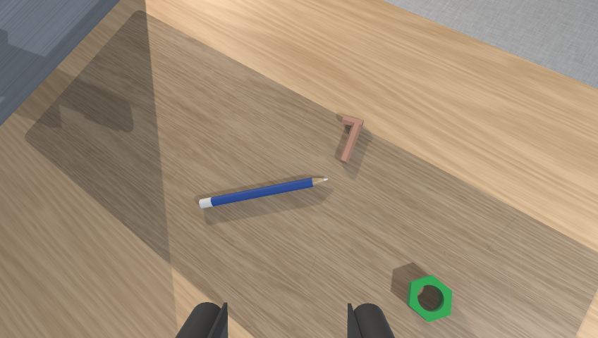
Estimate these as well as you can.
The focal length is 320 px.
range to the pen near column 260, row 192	13 inches
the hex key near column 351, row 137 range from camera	13 inches
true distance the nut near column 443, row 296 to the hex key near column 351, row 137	6 inches
